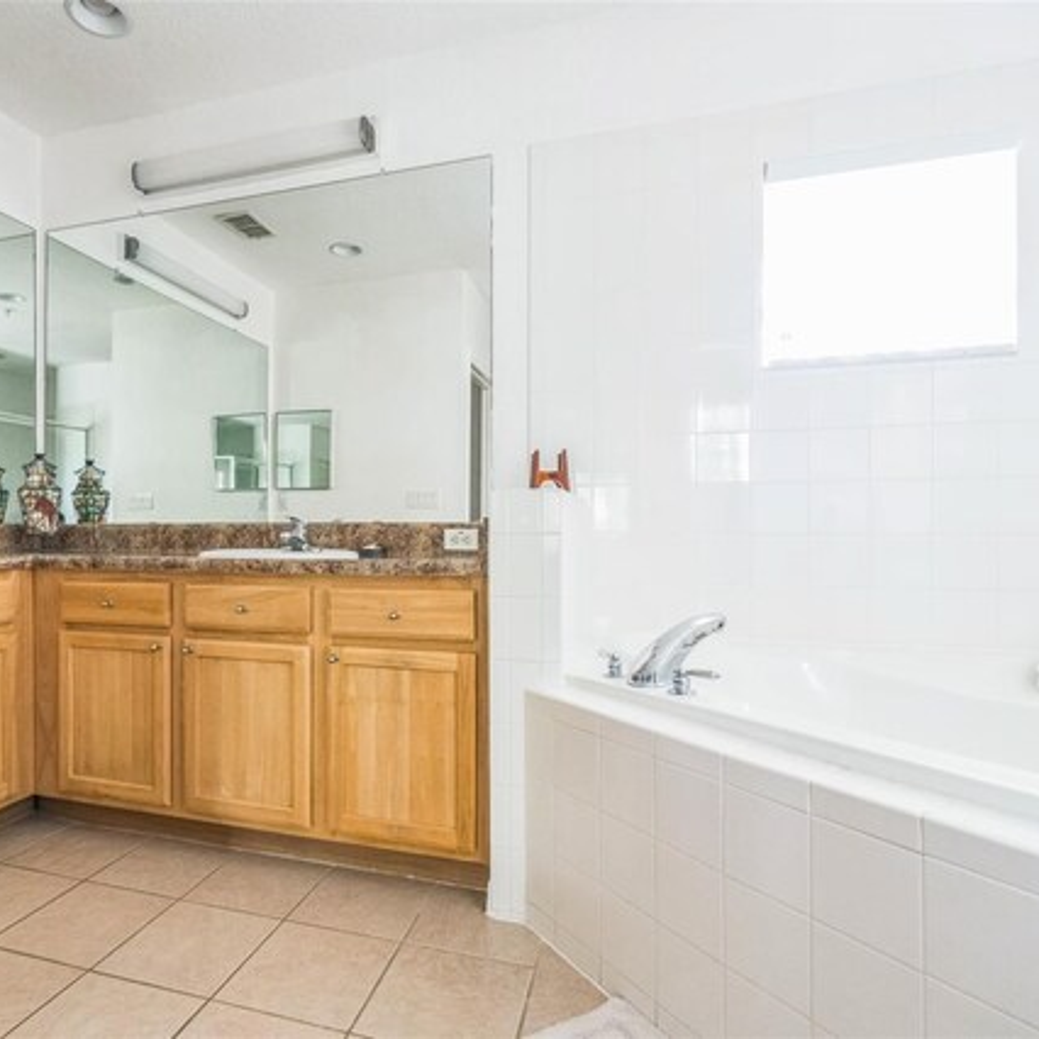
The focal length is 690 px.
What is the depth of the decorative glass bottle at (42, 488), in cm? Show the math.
Opposite edges: (35, 453), (44, 534)
True size ≈ 31.9 cm
Apparent size = √((44 − 35)² + (534 − 453)²) = 81 px
Distance from the camera = focal length × true size / apparent size = 690 × 31.9 / 81 = 271.7 cm
